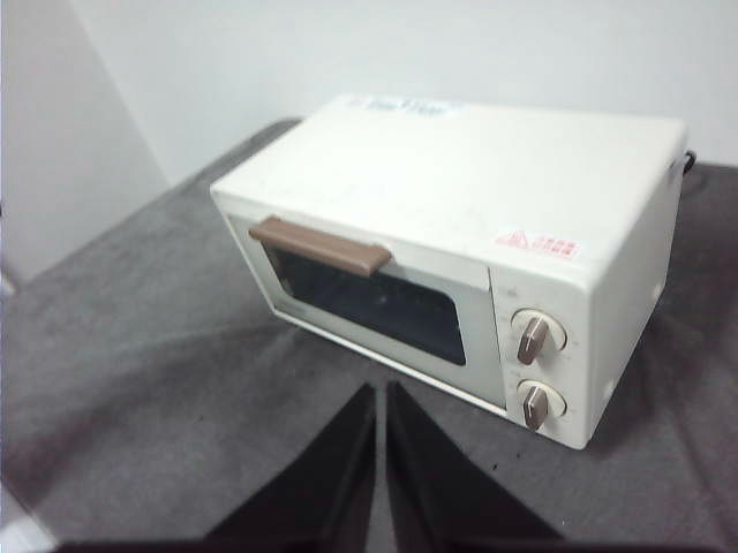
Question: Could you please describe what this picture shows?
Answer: A white toaster oven with a brown handle and two knobs sits on a dark grey surface in front of a pale wall.

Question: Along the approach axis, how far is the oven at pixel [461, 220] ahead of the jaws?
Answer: About 247 millimeters

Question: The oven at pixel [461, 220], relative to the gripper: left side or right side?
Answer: Right

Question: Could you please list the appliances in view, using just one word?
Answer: Oven

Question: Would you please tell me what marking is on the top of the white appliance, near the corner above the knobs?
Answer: There is a label with a red warning triangle and red writing.

